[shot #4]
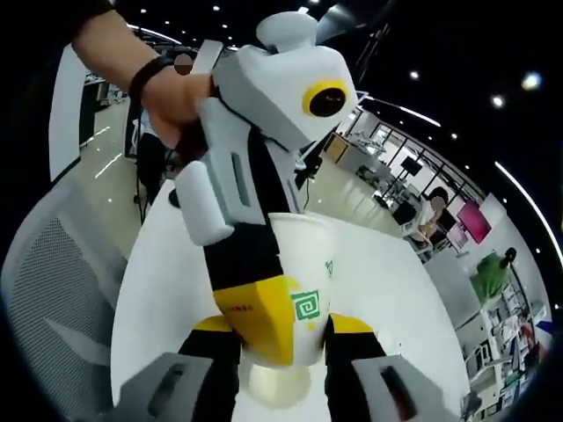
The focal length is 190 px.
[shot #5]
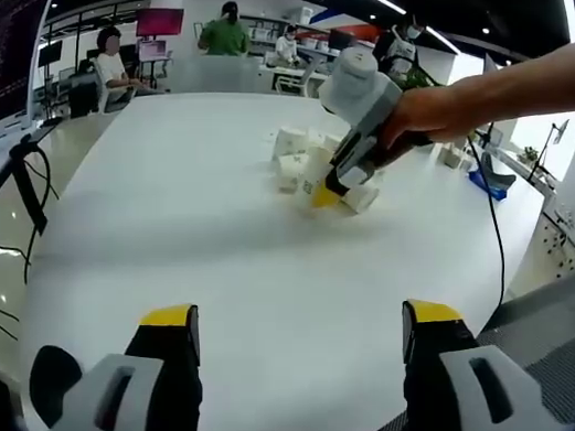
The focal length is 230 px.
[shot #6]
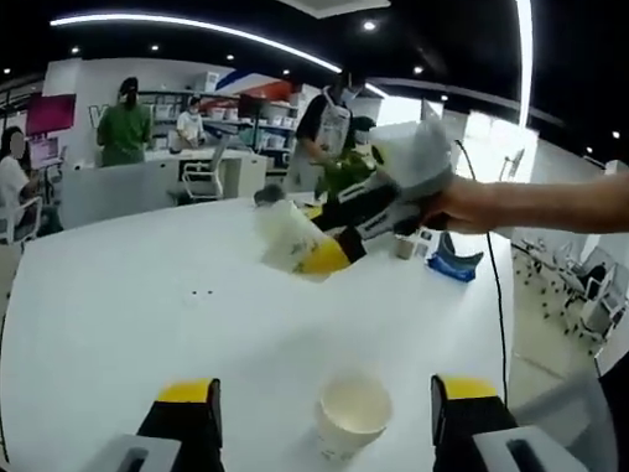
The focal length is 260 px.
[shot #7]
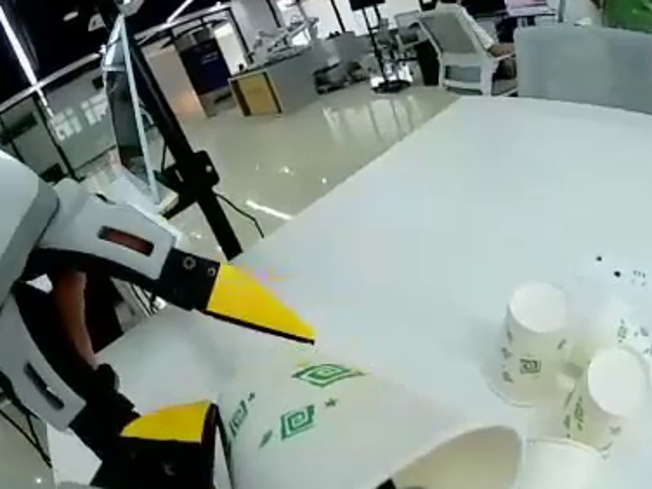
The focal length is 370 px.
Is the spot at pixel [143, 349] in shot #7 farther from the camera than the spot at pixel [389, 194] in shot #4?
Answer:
No.
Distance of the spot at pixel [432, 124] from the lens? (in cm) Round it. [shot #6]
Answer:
About 20 cm.
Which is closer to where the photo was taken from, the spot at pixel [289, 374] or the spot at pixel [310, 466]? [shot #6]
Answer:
The spot at pixel [310, 466].
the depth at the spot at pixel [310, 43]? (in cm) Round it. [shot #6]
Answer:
About 378 cm.
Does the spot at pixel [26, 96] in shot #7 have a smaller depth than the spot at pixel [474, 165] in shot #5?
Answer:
No.
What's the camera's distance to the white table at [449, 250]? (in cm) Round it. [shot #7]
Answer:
About 44 cm.
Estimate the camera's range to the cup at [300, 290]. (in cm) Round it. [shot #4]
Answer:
About 8 cm.
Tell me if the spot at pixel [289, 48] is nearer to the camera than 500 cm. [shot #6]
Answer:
Yes.
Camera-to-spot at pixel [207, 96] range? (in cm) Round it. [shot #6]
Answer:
About 455 cm.
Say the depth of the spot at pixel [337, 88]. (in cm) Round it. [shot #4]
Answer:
About 7 cm.
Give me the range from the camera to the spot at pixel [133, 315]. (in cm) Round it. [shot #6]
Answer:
About 39 cm.
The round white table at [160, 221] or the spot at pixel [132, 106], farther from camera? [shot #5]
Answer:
The spot at pixel [132, 106].
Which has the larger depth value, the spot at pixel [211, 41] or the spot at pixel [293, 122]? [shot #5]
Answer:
The spot at pixel [211, 41].
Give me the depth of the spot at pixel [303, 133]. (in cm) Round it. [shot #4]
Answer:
About 11 cm.
